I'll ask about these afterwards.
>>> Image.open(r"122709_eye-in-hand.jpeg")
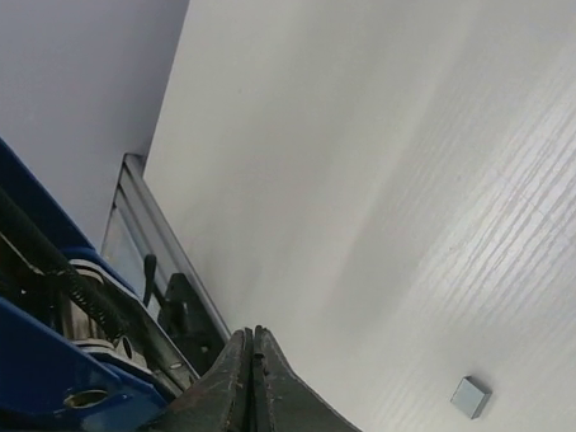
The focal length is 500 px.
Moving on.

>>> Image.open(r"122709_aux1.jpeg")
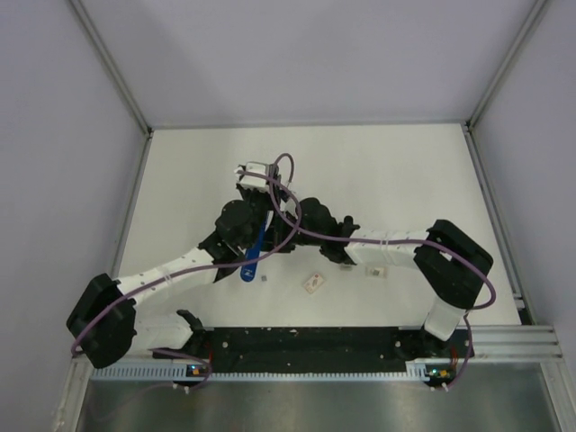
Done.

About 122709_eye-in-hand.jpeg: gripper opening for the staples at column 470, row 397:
0.014 metres
